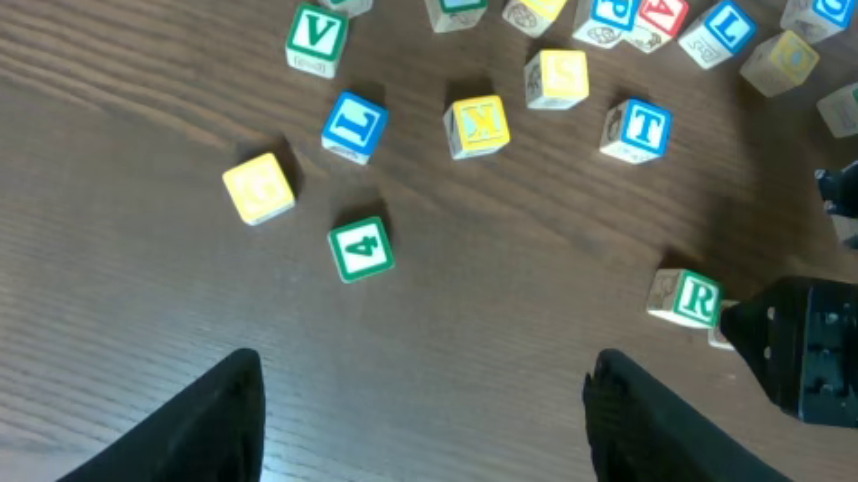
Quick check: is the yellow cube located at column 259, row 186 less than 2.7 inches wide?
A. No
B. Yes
B
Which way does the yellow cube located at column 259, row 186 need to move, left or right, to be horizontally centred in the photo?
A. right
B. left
A
